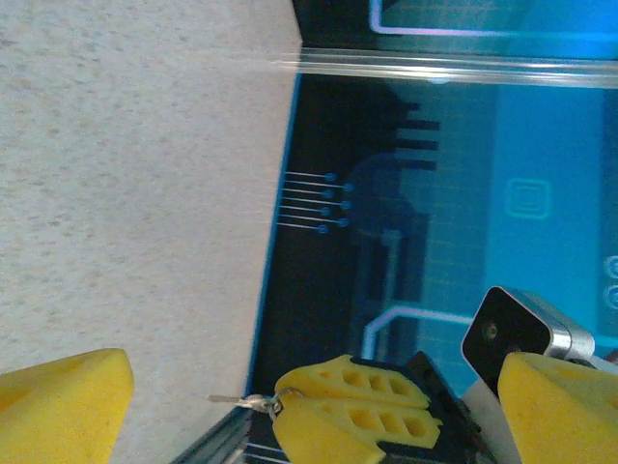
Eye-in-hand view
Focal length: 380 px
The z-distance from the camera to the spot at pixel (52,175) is 22 centimetres.
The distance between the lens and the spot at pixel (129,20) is 27 centimetres.
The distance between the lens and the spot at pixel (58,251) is 23 centimetres.
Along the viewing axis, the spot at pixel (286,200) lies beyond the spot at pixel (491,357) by 62 centimetres.
